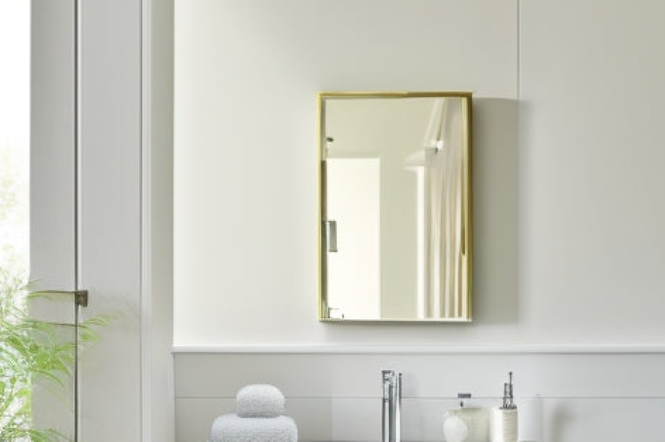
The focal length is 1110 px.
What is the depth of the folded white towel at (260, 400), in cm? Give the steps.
Endpoints: (235, 400), (285, 401)
Physical span ≈ 12.3 cm
Apparent span = √((285 - 235)² + (401 - 400)²) = 50 px
Depth = focal length · physical span / apparent span = 1110 · 12.3 / 50 = 273.1 cm
